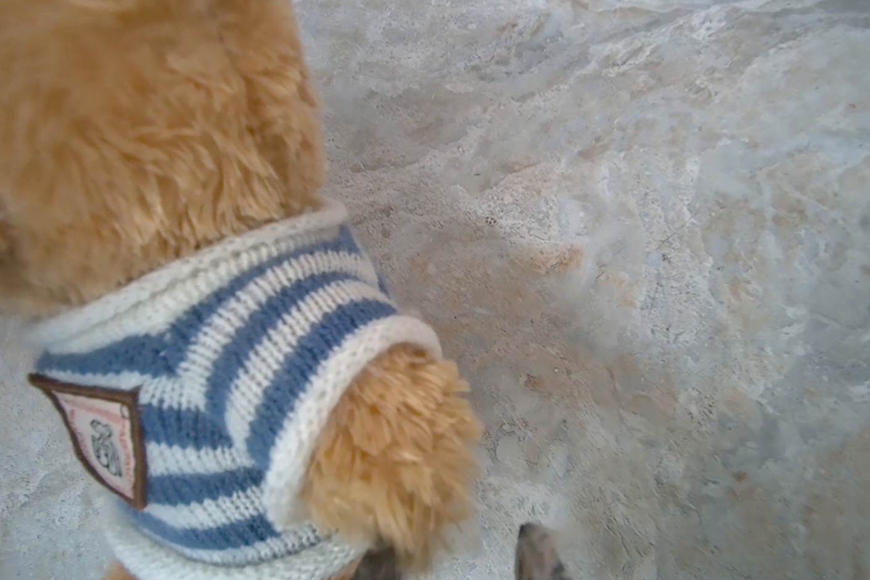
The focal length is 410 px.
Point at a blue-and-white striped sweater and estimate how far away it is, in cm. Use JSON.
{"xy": [240, 364], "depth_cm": 8.7}
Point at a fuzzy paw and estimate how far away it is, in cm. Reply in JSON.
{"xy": [393, 447], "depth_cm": 8.8}
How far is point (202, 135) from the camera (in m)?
0.09
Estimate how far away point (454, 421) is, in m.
0.10
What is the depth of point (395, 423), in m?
0.09
